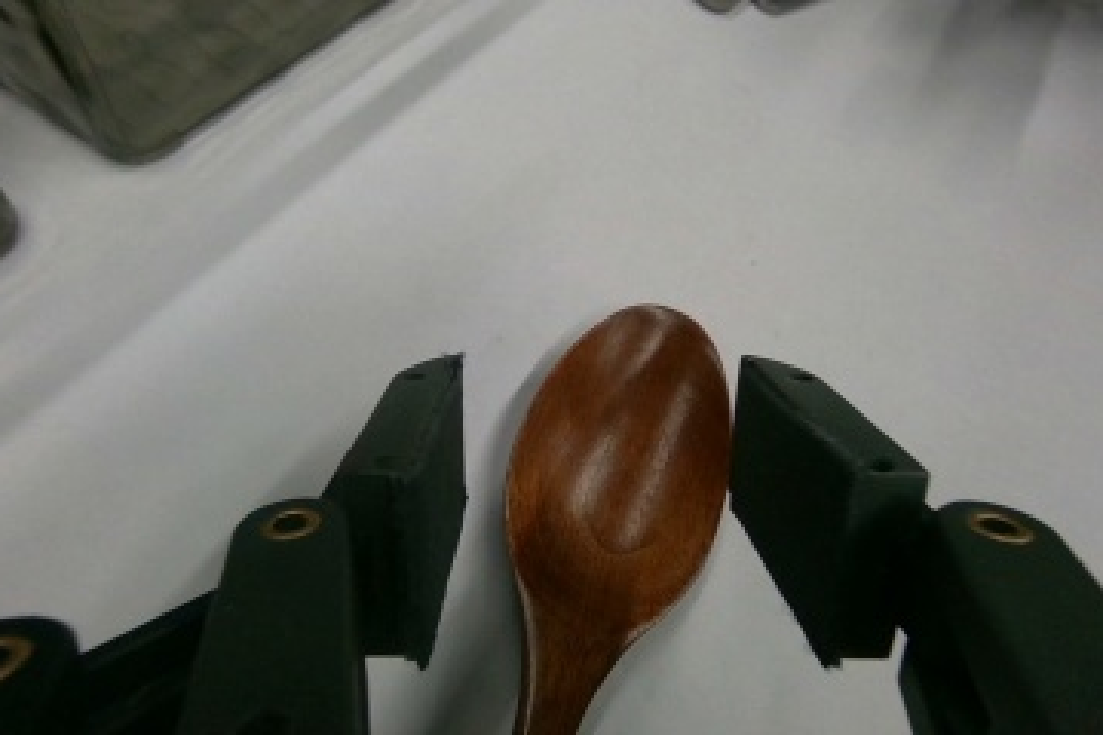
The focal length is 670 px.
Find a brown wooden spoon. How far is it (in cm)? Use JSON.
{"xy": [623, 460], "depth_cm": 10.9}
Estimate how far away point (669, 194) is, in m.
0.182
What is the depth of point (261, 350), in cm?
13.8
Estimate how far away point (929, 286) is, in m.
0.184
